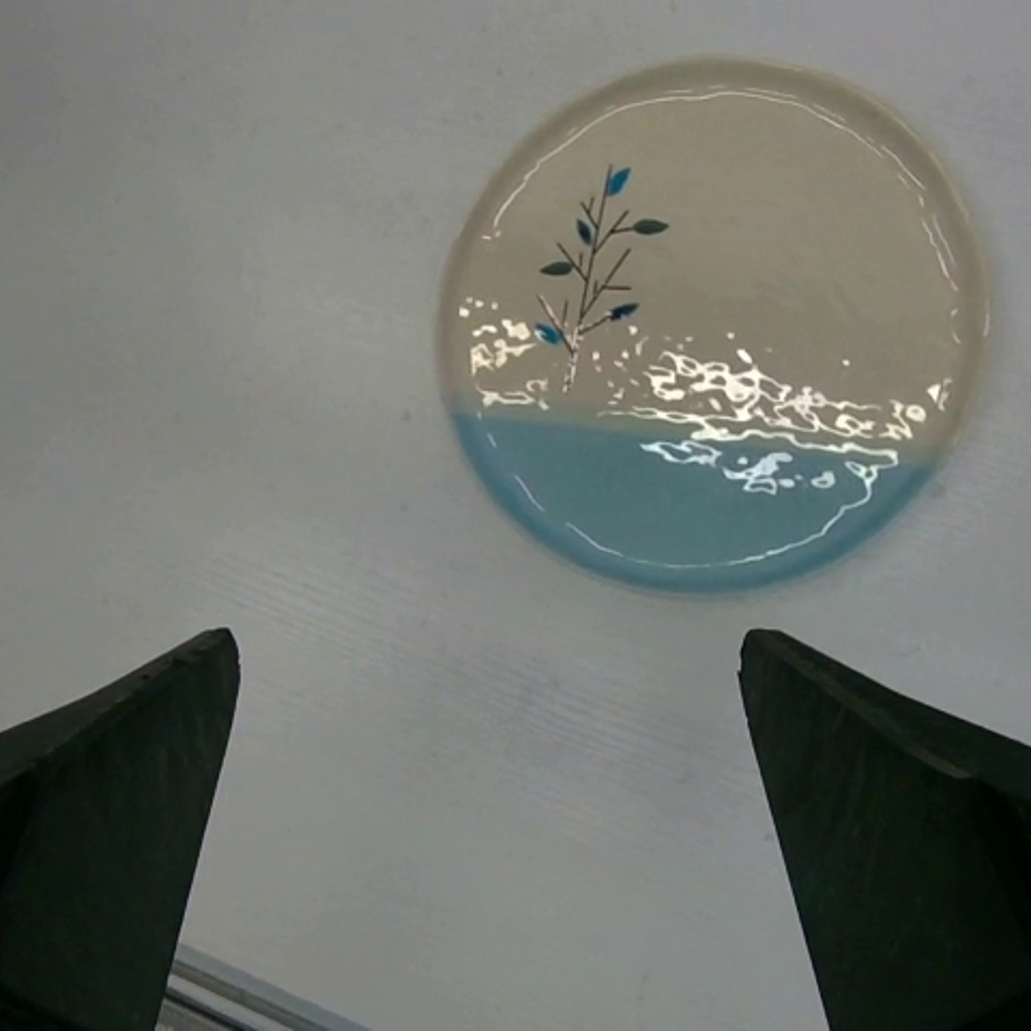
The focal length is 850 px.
Teleop here, how wide is the plate so I can set the jaws? Report lengths in cm. A rough figure will do. Leave out the unit.
=> 21
What's the depth of the plate in this frame? Report lengths in cm. A rough figure will do. Leave out the unit.
=> 33
